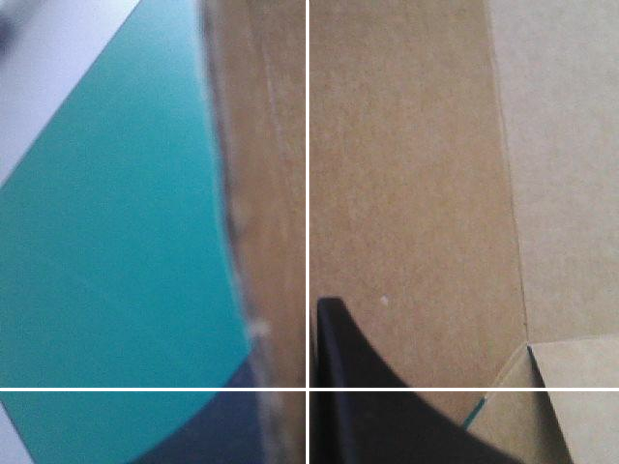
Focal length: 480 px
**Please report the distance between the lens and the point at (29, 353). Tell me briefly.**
Depth: 48.7 cm.

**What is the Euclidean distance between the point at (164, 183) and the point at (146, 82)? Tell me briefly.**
Straight line: 10.9 cm.

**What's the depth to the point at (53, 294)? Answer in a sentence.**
The camera is 48.5 cm from the point at (53, 294).

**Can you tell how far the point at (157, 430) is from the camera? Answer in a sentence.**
That's 41.8 cm.

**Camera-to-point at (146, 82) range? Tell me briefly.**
Approximately 47.8 cm.

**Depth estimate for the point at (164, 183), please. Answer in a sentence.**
It's about 45.1 cm away.

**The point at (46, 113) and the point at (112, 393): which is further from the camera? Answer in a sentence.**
The more distant is the point at (46, 113).

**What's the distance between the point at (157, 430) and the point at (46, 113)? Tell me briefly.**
Looks like 35.0 cm.

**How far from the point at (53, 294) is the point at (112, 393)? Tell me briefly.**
12.1 cm or so.

